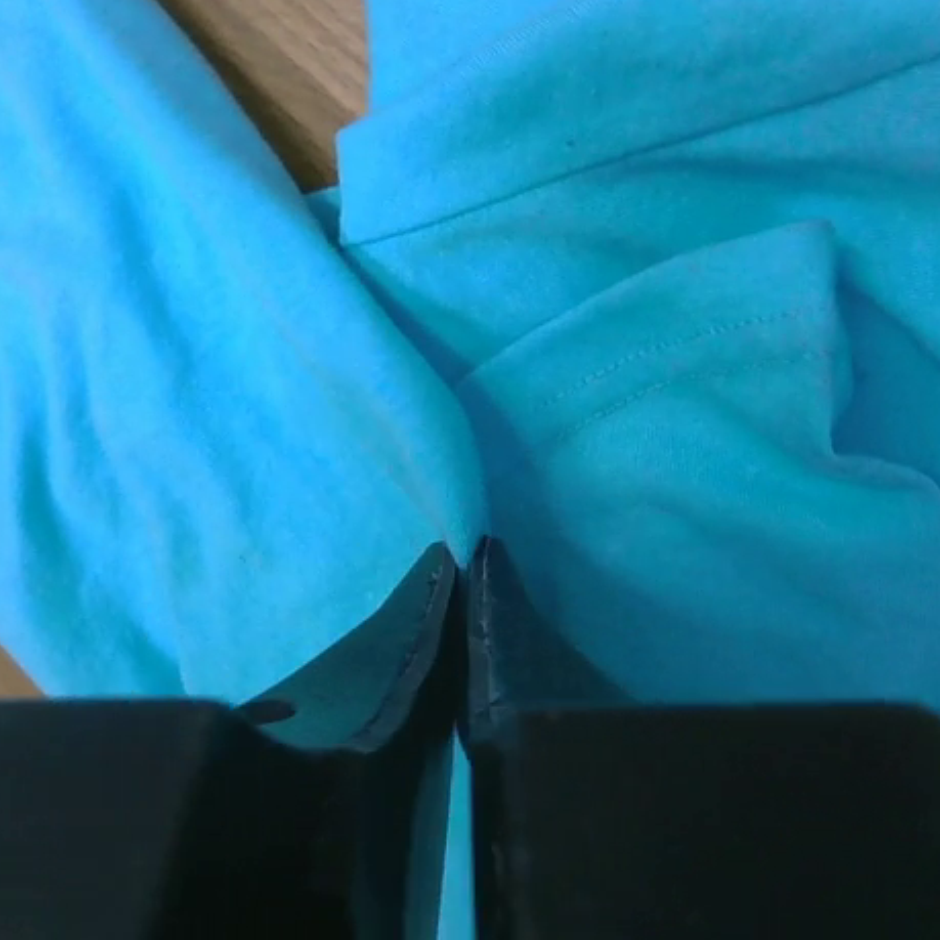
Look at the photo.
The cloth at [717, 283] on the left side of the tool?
No.

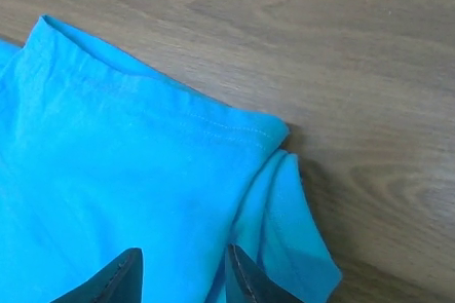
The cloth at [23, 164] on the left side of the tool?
Yes.

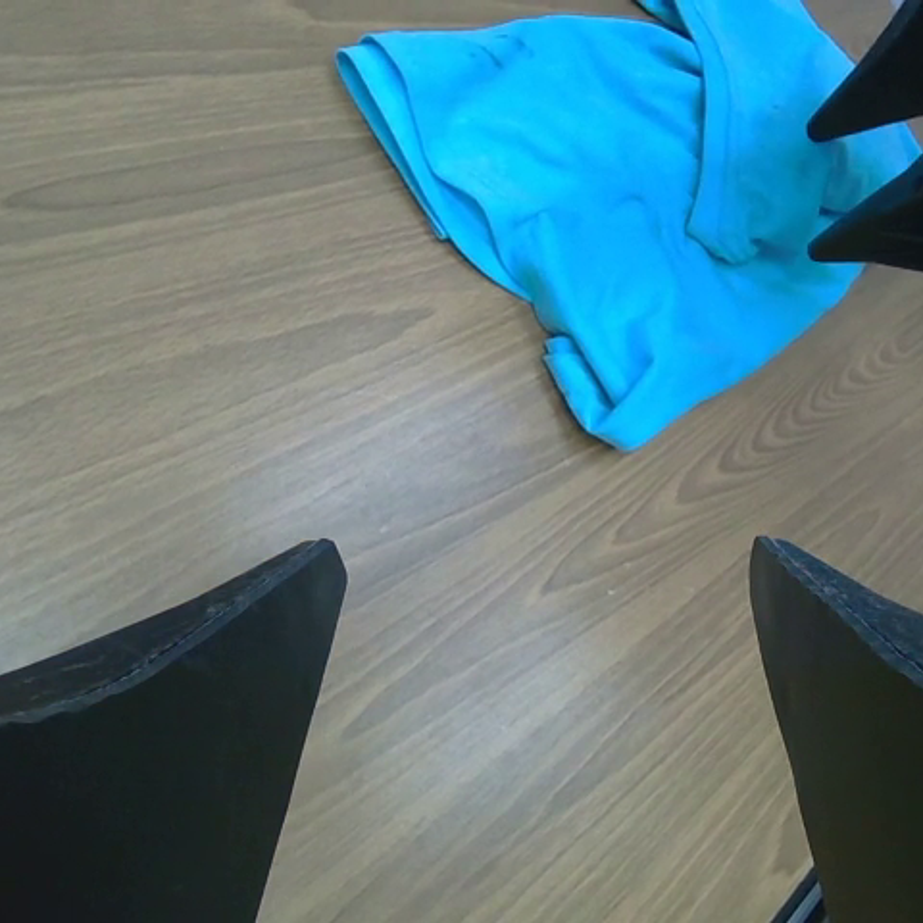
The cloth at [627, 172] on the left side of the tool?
No.

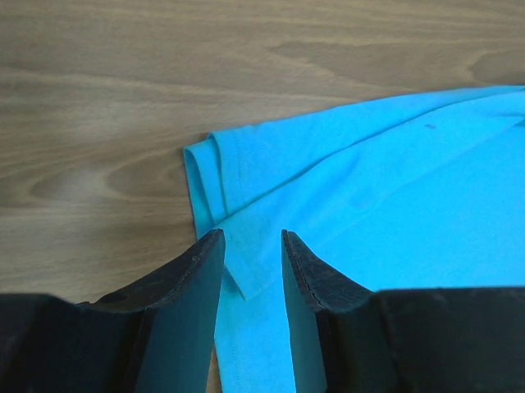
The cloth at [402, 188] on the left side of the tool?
No.

